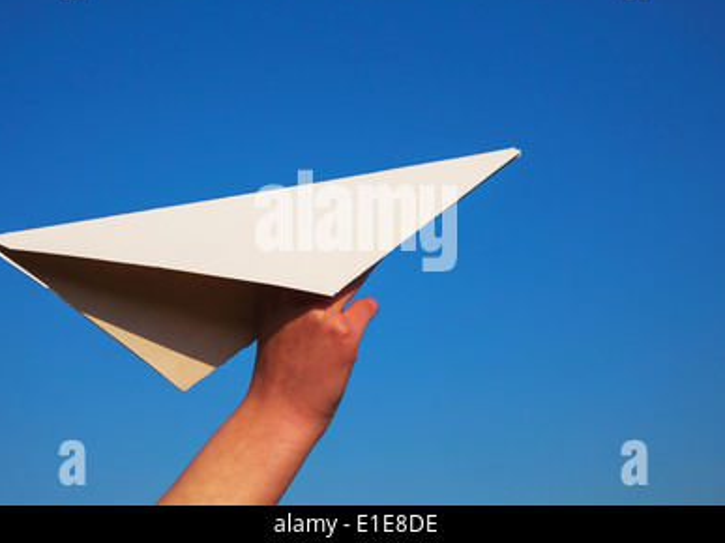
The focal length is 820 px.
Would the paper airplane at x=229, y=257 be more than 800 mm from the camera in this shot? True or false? false
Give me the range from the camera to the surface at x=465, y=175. 464 mm
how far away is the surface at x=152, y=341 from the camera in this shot 471 mm
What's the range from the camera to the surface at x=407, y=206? 451 mm
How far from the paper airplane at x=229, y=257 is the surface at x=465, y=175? 142 mm
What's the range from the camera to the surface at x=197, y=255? 421 mm
